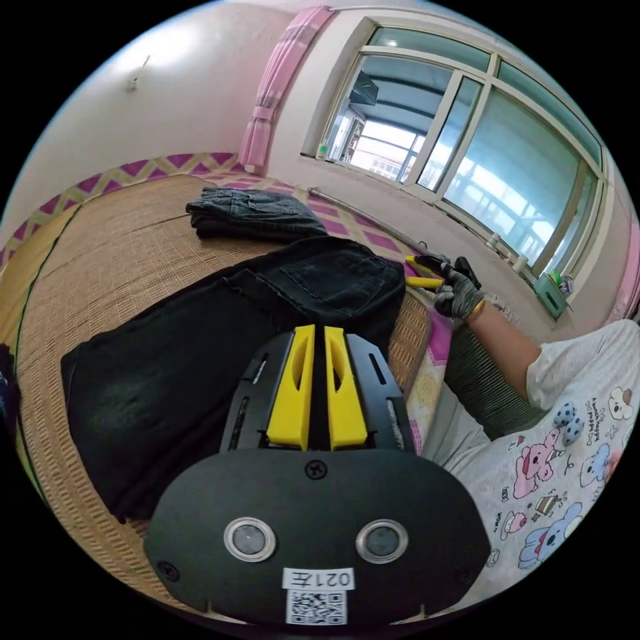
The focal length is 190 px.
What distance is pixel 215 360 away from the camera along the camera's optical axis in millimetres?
191

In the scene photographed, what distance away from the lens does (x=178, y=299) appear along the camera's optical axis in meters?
0.227

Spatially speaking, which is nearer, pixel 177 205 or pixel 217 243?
pixel 217 243

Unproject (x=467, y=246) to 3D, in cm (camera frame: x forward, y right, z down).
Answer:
(90.3, 89.8, -49.7)

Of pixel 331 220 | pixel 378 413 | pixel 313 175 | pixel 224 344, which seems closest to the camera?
pixel 378 413

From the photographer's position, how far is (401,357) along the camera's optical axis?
31.8 centimetres

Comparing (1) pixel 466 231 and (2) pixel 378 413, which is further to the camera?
(1) pixel 466 231

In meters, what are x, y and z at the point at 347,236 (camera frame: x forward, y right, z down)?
(0.721, 0.097, -0.370)

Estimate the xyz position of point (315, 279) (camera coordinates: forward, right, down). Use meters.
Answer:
(0.359, -0.017, -0.090)

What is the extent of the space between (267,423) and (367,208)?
1407 millimetres

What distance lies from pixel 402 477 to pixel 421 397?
28.7 cm

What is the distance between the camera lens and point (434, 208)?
3.042ft

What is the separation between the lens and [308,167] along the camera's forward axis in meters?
1.212

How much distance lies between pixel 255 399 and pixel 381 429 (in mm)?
53

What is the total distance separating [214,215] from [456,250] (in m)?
1.266

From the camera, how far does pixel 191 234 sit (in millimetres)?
365

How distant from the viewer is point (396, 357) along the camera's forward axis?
0.314 metres

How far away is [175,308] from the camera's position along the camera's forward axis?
21.6 cm

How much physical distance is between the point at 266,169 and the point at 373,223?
4.309 feet

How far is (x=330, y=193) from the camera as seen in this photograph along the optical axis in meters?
1.225

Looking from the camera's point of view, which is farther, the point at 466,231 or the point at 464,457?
the point at 466,231

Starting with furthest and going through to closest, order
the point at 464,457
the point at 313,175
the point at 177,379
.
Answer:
the point at 313,175 → the point at 464,457 → the point at 177,379

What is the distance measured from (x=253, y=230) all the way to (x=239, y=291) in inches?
9.59
